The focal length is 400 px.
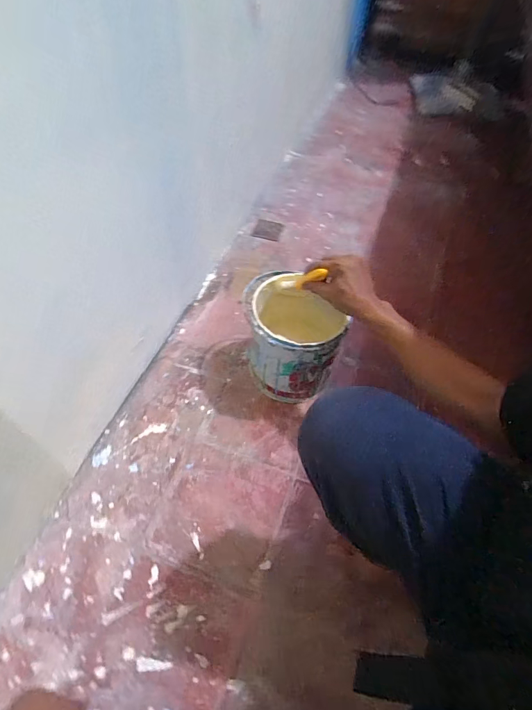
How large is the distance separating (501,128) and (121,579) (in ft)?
5.238

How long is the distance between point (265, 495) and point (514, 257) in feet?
2.605

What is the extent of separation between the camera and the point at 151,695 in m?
0.524

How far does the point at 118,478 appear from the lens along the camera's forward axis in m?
0.690

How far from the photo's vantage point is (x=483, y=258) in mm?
955

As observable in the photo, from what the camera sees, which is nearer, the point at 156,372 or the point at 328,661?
the point at 328,661

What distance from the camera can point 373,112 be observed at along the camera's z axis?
1510 millimetres

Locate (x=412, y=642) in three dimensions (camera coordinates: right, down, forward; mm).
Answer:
(205, 402, 554)

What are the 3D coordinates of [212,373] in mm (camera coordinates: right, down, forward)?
(-112, 38, 826)

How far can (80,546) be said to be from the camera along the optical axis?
0.625 m

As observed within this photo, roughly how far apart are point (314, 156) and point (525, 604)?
1.314m

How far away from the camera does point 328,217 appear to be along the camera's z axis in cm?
115.4

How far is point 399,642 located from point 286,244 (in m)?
0.890

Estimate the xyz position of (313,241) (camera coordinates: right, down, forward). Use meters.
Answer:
(0.131, -0.313, 1.091)

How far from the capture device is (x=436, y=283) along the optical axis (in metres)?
0.998

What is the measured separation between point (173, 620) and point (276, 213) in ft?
3.269

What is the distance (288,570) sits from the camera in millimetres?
618

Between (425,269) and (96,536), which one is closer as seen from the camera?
(96,536)

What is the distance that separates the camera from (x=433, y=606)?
397mm

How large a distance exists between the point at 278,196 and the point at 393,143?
53.3 cm

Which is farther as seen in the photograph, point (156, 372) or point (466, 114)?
point (466, 114)

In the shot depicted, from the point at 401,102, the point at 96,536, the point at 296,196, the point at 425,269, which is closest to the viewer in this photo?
the point at 96,536

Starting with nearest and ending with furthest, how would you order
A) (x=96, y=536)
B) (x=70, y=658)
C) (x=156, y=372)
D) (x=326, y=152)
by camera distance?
1. (x=70, y=658)
2. (x=96, y=536)
3. (x=156, y=372)
4. (x=326, y=152)
